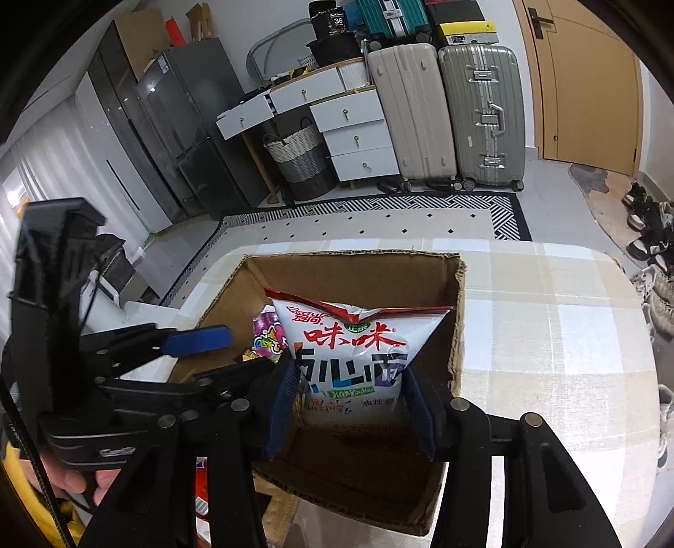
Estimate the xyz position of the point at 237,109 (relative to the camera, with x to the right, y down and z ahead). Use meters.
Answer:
(-0.767, -1.269, 1.349)

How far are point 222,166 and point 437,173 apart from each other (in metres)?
1.651

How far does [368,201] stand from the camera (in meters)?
1.612

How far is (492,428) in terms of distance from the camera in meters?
0.067

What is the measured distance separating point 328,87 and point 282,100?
0.321 meters

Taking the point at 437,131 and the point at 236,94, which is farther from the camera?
the point at 236,94

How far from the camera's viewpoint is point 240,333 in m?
0.254

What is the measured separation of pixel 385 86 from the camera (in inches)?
42.32

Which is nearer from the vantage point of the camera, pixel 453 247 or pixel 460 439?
pixel 460 439

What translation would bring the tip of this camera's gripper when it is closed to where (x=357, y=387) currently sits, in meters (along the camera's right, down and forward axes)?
(0.003, 0.004, -0.023)

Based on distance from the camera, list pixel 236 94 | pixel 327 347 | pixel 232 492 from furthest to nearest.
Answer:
pixel 236 94, pixel 327 347, pixel 232 492

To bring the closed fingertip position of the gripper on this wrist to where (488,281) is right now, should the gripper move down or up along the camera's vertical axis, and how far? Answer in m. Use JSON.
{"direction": "up", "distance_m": 0.049}

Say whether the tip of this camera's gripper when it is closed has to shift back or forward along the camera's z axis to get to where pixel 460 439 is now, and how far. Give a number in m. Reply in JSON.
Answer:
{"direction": "back", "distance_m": 0.068}

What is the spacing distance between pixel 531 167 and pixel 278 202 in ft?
6.822

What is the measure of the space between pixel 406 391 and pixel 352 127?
1.632 metres

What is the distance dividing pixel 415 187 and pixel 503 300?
1.511 meters

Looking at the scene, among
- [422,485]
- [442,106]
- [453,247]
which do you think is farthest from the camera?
[442,106]

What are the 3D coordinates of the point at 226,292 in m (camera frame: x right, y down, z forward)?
(-0.121, 0.000, 0.240)

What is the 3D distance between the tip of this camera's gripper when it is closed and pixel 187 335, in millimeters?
141

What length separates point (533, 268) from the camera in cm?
26.2

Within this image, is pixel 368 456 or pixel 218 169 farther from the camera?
pixel 218 169

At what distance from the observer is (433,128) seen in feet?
3.903

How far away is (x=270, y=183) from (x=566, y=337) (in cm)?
220.9

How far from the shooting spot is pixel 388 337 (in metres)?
0.109

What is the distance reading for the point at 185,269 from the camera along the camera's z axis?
6.057 feet

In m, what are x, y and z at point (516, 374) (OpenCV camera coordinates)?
(0.154, 0.075, 0.193)

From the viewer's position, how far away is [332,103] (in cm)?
123.6
